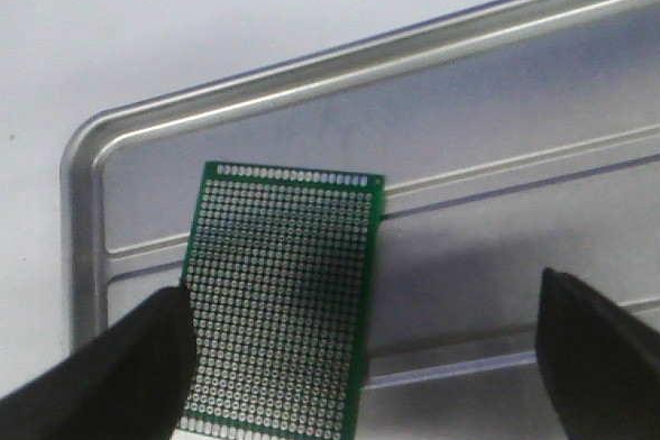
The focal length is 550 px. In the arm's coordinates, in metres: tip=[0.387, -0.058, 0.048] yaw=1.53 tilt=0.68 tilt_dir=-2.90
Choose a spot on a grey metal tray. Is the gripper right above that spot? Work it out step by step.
Grey metal tray: pixel (539, 126)
Where the gripper would land: (403, 324)
Error right in the image ≈ 0.044 m
Error up in the image ≈ 0.057 m
Image right, in the arm's axes = (cos(yaw), sin(yaw)) = (cos(1.53), sin(1.53)) = (0.041, 0.999)
Image up, in the arm's axes = (-sin(yaw), cos(yaw)) = (-0.999, 0.041)
Move = error right · image right + error up · image up = 0.044 · (0.041, 0.999) + 0.057 · (-0.999, 0.041) = (-0.055, 0.046) m
Target = tip + move = (0.387, -0.058) + (-0.055, 0.046) = (0.332, -0.012) m
Length of the move = √((-0.055)² + 0.046²) = 0.072 m
Lined up (within 0.02 m)? 0.072 ≥ 0.02, so no
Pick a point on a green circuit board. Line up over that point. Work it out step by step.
Green circuit board: pixel (280, 262)
Where the gripper would land: (403, 324)
Error right in the image ≈ -0.037 m
Error up in the image ≈ 0.020 m
Image right, in the arm's axes = (cos(yaw), sin(yaw)) = (cos(1.53), sin(1.53)) = (0.041, 0.999)
Image up, in the arm's axes = (-sin(yaw), cos(yaw)) = (-0.999, 0.041)
Move = error right · image right + error up · image up = -0.037 · (0.041, 0.999) + 0.020 · (-0.999, 0.041) = (-0.021, -0.036) m
Target = tip + move = (0.387, -0.058) + (-0.021, -0.036) = (0.366, -0.094) m
Length of the move = √((-0.021)² + (-0.036)²) = 0.042 m
Lined up already (within 0.02 m)? 0.042 ≥ 0.02, so no
